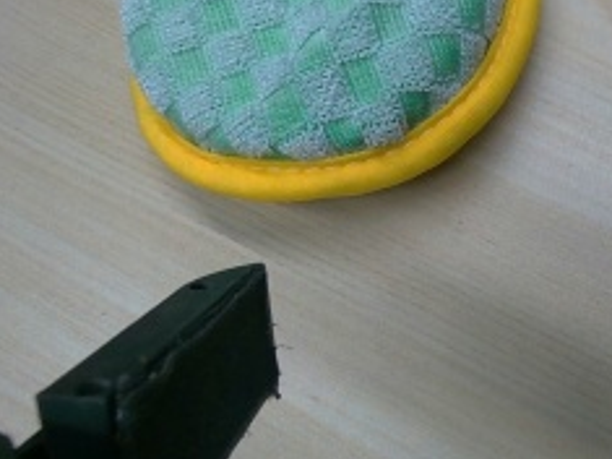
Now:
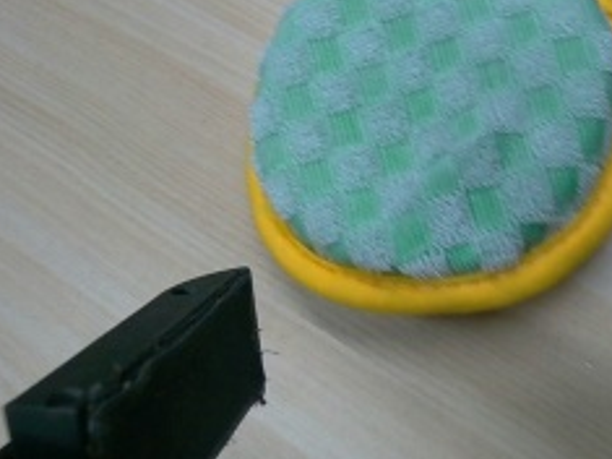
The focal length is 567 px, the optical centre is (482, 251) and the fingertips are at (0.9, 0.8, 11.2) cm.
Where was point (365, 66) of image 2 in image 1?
out of view
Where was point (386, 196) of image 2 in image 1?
[261, 76]
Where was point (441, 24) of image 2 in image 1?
out of view
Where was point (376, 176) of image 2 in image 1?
[252, 59]
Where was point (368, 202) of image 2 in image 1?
[245, 84]
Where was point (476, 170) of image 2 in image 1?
[351, 41]
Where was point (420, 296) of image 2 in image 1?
[306, 178]
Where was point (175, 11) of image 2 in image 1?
out of view
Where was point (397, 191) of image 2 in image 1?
[271, 69]
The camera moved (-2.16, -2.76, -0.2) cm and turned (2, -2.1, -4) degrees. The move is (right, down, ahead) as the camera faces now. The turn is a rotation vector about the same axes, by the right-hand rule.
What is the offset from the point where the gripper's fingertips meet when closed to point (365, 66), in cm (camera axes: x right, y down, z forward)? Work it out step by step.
Match in image 1: out of view, so can't triangulate
Estimated depth ~ 15.5 cm
Right of the camera = (x - centre x) * depth / focal length = (365 - 482) * 15.5 / 567 = -3.2 cm
Down from the camera = (y - centre y) * depth / focal length = (66 - 251) * 15.5 / 567 = -5.1 cm
Offset = (right, down, depth) - fingertips = (-3.2, -5.1, 15.5) - (0.9, 0.8, 11.2) = (-4.1, -5.9, 4.3) cm
If I closed now, would that point be between the fingertips? no
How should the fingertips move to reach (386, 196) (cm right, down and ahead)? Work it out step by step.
Match in image 1: (261, 76)
Lens distortion: small
Corrected for the turn = (261, 76) rotated by (-2, 2.1, 4) degrees = (298, 86)
Disparity in y = 86 - 196 = -110 px
Pixels from centre = 86 - 251 = -165 px
Depth = (focal length * move down - pixels from centre * move ahead) / disparity = (567 * (-2.76) - (-165) * (-0.2)) / (-110) = (-1564.92 - 33) / (-110) = -1597.92 / (-110) = 14.5 cm
Right of the camera = (x - centre x) * depth / focal length = (386 - 482) * 14.5 / 567 = -2.5 cm
Down from the camera = (y - centre y) * depth / focal length = (196 - 251) * 14.5 / 567 = -1.4 cm
Offset = (right, down, depth) - fingertips = (-2.5, -1.4, 14.5) - (0.9, 0.8, 11.2) = (-3.4, -2.2, 3.3) cm
If I closed now, would that point be between the fingertips? no
